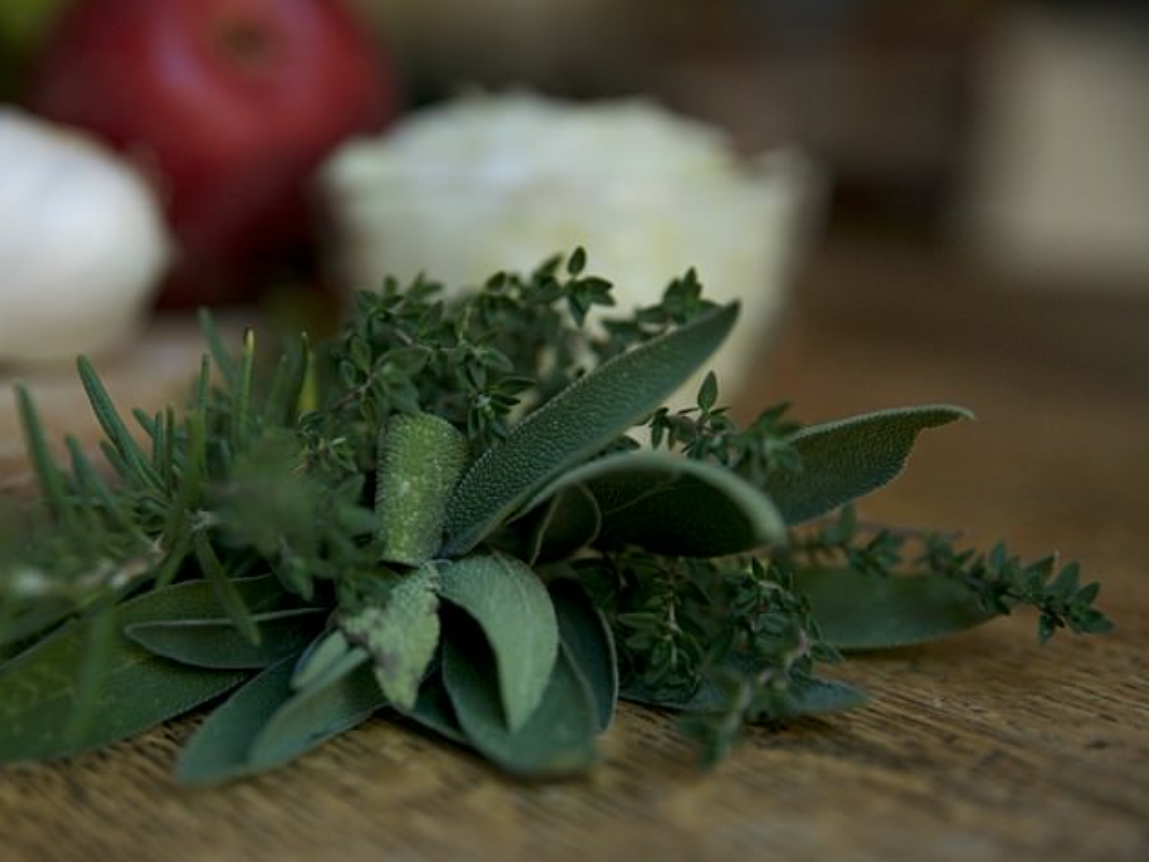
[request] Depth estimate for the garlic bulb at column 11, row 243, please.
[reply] 47 cm
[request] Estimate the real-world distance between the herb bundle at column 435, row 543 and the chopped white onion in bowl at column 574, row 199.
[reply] 17 cm
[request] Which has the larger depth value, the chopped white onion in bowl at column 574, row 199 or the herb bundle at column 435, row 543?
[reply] the chopped white onion in bowl
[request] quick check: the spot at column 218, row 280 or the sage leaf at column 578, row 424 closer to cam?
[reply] the sage leaf at column 578, row 424
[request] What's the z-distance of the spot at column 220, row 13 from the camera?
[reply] 56 cm
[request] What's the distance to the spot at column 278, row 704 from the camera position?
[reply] 33 cm
